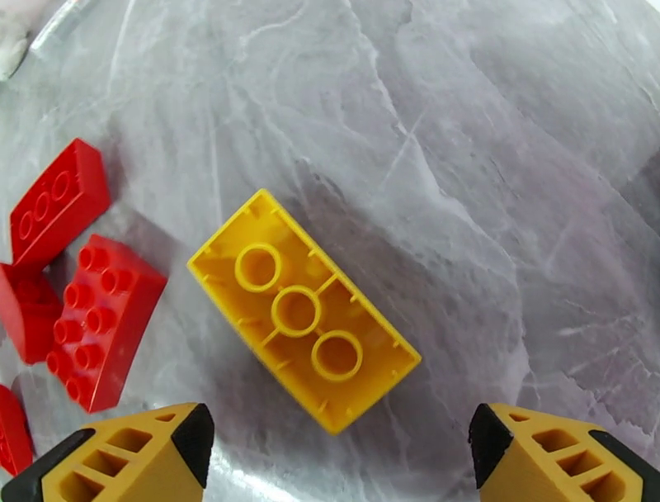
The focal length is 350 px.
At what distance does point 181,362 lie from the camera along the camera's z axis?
0.372 feet

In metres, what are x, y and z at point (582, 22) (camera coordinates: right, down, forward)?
(0.141, -0.133, 0.122)

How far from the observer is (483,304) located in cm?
10.7

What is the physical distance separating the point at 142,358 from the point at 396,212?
4.34 inches

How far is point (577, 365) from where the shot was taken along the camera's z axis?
10.0 cm

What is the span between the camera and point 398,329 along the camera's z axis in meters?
0.109

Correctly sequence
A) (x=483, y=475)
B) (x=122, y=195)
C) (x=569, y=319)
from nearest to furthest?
(x=483, y=475) < (x=569, y=319) < (x=122, y=195)

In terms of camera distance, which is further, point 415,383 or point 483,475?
point 415,383

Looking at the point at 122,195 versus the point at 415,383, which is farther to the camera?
the point at 122,195

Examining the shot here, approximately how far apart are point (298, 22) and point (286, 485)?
191mm

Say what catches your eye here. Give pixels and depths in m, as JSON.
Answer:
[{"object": "upturned yellow lego brick", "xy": [303, 310], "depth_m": 0.092}]

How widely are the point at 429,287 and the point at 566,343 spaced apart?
58mm

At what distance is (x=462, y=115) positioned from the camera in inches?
4.66

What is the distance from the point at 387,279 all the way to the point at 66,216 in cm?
12.9

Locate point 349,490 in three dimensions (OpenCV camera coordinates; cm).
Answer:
(0.4, 8.3, 10.1)

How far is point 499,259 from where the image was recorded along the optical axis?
0.109m

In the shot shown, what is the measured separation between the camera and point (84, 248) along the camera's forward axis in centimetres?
9.9

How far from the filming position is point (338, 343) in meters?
0.089
